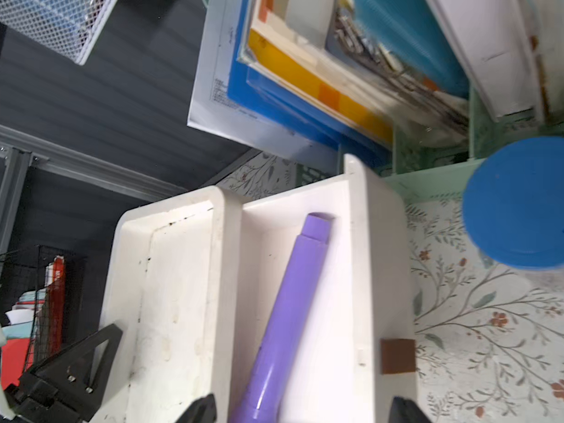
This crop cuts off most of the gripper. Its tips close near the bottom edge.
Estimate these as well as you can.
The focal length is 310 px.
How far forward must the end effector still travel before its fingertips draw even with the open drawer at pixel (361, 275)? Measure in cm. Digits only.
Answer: 11.3
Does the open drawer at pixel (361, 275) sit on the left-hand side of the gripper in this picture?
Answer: No.
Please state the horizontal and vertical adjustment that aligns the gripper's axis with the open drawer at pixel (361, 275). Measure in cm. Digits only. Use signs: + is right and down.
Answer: (3.5, 2.5)
